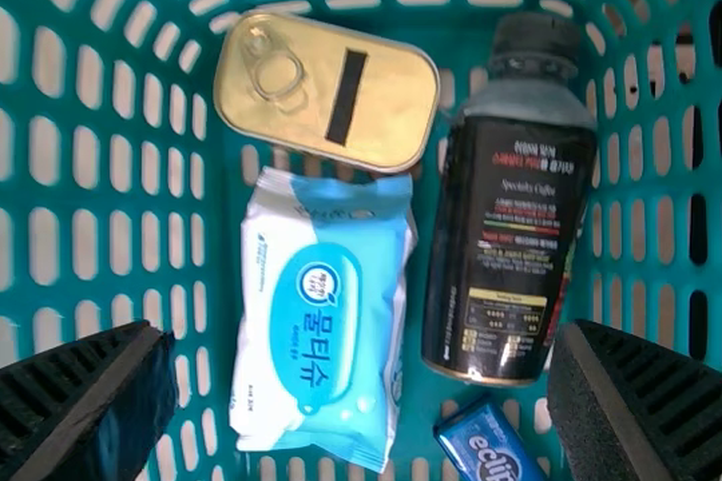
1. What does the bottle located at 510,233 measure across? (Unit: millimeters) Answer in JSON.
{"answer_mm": 63}
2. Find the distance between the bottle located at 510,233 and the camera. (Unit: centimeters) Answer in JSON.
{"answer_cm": 22.4}
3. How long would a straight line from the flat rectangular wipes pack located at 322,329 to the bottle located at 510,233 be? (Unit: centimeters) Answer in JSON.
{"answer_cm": 9.7}
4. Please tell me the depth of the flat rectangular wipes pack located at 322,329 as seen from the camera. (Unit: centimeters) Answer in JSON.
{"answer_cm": 24.8}
